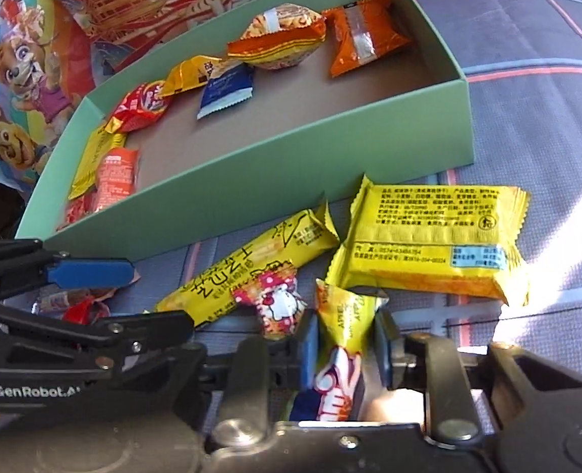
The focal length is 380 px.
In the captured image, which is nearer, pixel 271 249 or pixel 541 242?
pixel 541 242

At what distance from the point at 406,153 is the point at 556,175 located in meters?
0.09

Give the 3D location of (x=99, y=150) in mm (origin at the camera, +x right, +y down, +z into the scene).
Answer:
(-210, -89, 360)

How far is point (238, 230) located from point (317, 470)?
198 mm

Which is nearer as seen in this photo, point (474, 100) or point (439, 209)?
point (439, 209)

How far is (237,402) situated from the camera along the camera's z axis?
0.07 meters

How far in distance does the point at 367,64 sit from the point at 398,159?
126mm

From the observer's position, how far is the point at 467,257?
0.477 ft

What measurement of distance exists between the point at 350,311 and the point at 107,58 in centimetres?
48.5

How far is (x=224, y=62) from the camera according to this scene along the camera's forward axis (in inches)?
13.82

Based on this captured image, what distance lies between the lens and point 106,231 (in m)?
0.24

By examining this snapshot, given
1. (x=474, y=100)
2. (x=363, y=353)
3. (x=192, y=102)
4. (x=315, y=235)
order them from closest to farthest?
(x=363, y=353) < (x=315, y=235) < (x=474, y=100) < (x=192, y=102)

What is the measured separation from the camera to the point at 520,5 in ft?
0.85

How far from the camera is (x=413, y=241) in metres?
0.16

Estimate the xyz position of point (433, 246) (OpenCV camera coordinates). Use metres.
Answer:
(0.062, 0.004, 0.156)

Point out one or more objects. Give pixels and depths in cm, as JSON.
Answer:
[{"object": "orange-and-blue packet", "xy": [345, 341], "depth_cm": 12.8}, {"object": "small pink candy", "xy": [277, 306], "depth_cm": 18.0}, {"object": "green box", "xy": [282, 159], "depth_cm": 18.9}, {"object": "long yellow cheese bar", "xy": [251, 270], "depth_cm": 19.6}, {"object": "flat yellow packet", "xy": [433, 240], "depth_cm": 15.8}, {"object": "red candy", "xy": [80, 306], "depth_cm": 24.8}]

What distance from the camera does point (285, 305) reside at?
0.18 meters

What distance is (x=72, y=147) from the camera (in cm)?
37.6
